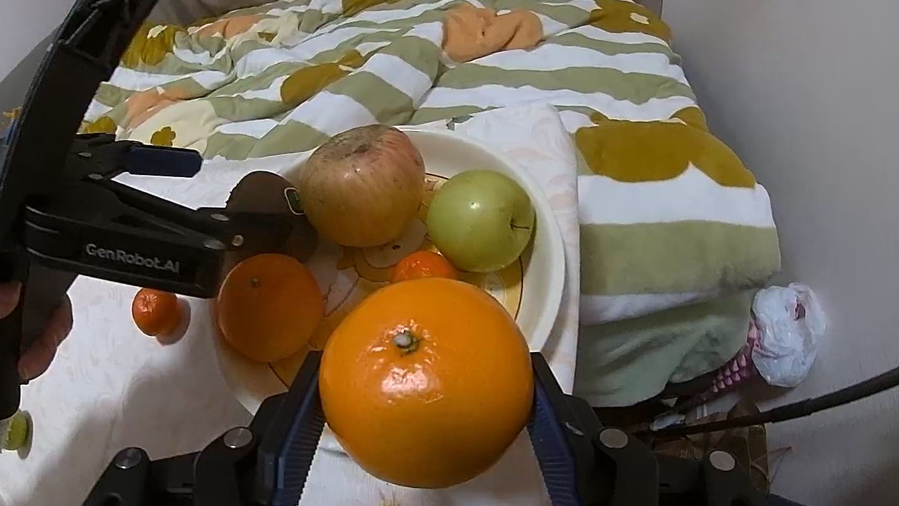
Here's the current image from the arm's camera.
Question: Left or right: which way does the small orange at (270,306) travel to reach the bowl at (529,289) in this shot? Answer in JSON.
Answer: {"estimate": "right"}

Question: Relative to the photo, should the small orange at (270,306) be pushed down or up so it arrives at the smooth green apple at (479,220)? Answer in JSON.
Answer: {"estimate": "up"}

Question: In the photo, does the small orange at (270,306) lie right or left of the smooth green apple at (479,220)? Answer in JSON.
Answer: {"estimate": "left"}

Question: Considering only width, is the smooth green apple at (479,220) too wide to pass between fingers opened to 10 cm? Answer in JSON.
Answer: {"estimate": false}

